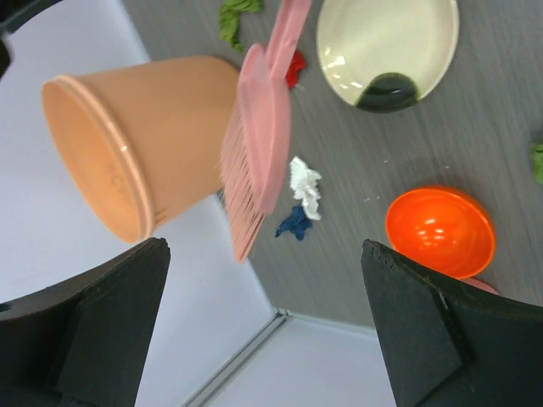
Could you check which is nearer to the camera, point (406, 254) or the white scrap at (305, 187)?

point (406, 254)

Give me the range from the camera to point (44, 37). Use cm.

59.1

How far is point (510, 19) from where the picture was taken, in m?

0.280

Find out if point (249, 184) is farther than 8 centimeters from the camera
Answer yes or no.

yes

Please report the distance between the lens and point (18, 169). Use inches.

21.6

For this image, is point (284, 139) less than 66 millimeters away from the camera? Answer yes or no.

no

